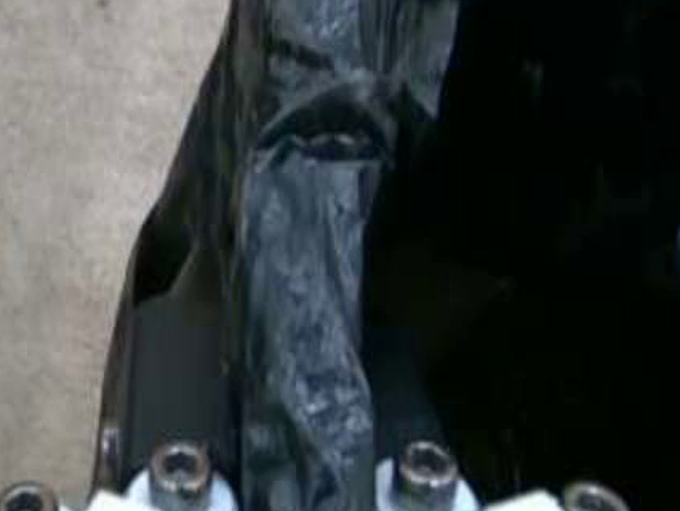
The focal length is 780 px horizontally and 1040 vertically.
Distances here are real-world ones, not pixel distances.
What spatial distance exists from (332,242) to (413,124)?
2.2cm

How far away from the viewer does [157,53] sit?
26.12 inches

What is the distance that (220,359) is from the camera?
107mm

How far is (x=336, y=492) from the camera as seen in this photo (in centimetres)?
8.9

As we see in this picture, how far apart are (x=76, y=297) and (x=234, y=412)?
42.4cm

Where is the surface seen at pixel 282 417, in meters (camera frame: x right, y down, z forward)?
(-0.007, 0.014, 0.092)

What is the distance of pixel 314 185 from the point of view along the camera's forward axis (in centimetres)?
10.4

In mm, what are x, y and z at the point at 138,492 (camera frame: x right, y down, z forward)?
(-24, 21, 90)

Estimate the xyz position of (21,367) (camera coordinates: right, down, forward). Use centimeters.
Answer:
(-19.2, 5.1, 45.0)

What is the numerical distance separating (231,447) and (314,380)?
14 mm

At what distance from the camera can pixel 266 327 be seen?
0.316 ft

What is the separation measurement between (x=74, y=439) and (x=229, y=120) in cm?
36.5

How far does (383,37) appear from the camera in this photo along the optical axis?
0.370ft

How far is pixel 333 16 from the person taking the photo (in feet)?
0.36

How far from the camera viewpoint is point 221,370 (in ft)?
0.35

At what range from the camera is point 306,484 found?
0.294 feet
